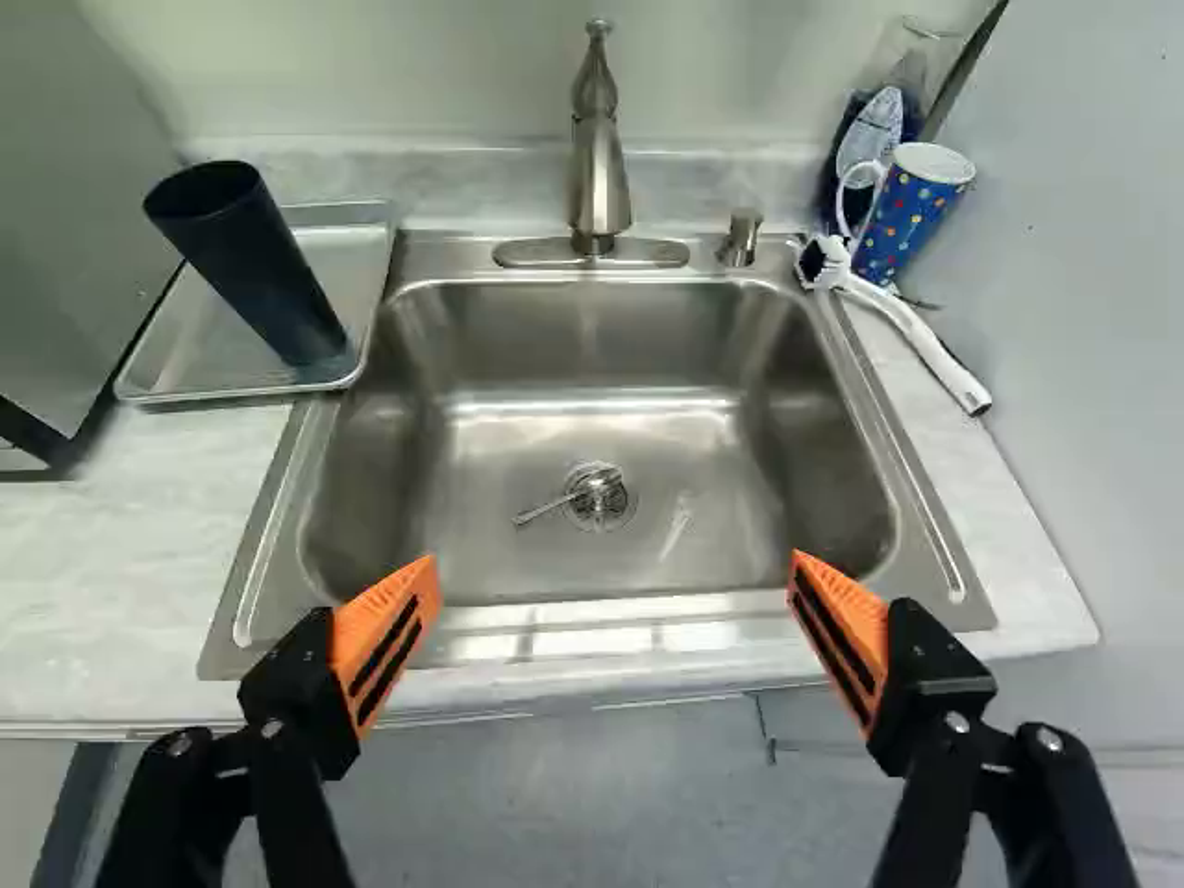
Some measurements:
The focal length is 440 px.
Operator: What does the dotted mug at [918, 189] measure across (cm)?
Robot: Somewhere near 13cm.
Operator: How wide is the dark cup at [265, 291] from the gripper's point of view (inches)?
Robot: 3in wide.
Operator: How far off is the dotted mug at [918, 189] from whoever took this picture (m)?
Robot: Around 0.47m.
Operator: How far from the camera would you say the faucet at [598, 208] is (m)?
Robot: I'd estimate 0.33m.
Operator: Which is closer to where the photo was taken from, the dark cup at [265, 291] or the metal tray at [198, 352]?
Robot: the dark cup
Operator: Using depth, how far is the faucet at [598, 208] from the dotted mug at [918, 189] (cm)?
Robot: About 39cm, straight-line.
